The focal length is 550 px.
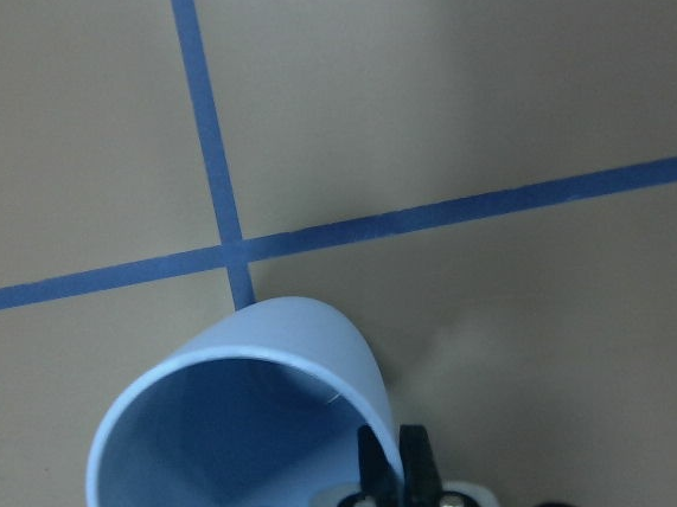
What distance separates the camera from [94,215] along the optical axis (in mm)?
264

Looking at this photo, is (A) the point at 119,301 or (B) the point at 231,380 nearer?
(B) the point at 231,380

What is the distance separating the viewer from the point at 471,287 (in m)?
0.246

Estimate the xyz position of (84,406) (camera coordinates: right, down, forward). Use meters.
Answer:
(-0.125, 0.076, 0.272)

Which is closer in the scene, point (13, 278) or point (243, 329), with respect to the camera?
point (243, 329)

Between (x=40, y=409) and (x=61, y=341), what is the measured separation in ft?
0.121

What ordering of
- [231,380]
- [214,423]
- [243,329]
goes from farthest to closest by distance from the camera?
[231,380], [214,423], [243,329]

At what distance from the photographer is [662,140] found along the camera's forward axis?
0.763 feet

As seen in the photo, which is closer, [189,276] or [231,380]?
[231,380]

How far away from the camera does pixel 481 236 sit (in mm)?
244

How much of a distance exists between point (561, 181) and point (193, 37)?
0.177 metres

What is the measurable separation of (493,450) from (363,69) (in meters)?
0.184

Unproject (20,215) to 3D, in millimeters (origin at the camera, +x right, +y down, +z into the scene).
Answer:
(-153, -19, 268)

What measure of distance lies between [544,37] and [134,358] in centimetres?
23.7

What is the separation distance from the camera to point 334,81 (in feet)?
0.810

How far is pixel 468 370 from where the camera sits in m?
0.250

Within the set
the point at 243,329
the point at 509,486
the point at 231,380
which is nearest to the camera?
the point at 243,329

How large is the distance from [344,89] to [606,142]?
4.57 inches

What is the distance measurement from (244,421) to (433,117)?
15.2 cm

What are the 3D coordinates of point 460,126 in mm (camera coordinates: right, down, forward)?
(54, -56, 242)

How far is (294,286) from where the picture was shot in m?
0.255

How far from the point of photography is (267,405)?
236 millimetres

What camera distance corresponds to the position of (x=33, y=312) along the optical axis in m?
0.271
